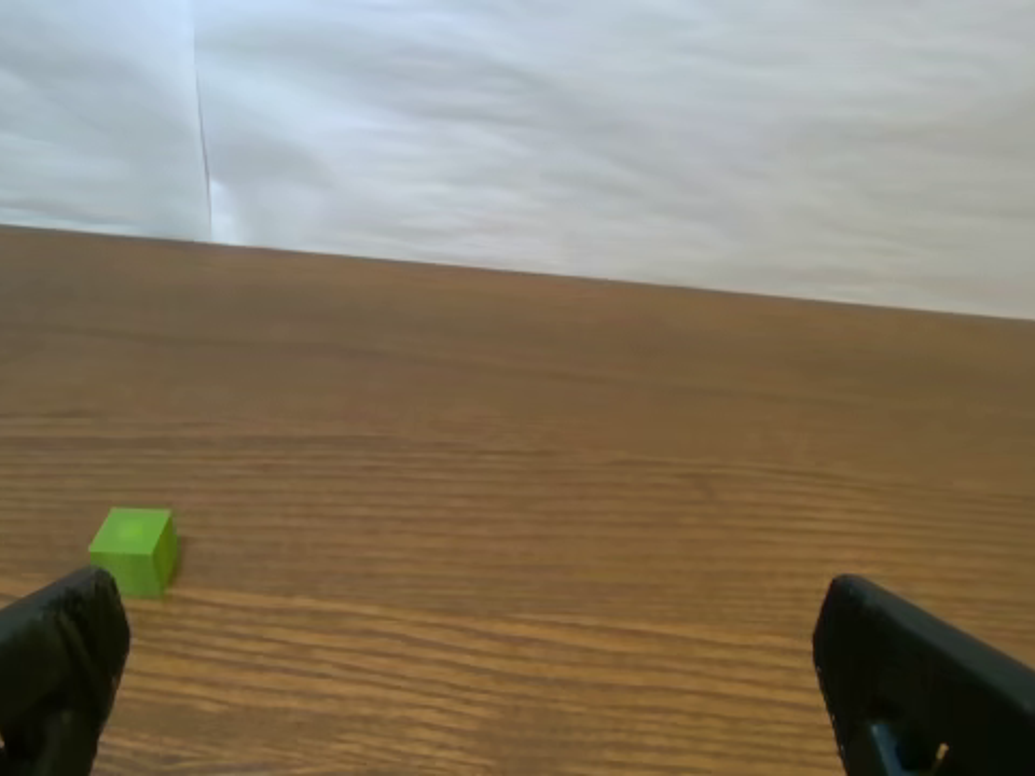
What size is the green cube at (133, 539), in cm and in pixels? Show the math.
True span ≈ 3.6 cm
Opposite edges: (131, 593), (135, 509)
Span in the image = √((135 − 131)² + (593 − 509)²) = 84 px
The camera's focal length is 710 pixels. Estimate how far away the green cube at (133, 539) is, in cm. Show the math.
Distance from the camera = focal length × true span ÷ span in the image = 710 × 3.6 ÷ 84 = 30.4 cm
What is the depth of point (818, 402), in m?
0.499
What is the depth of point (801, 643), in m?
0.314
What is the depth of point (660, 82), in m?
0.551
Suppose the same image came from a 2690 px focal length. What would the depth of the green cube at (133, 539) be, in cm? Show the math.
Distance from the camera = focal length × true span ÷ span in the image = 2690 × 3.6 ÷ 84 = 115.3 cm
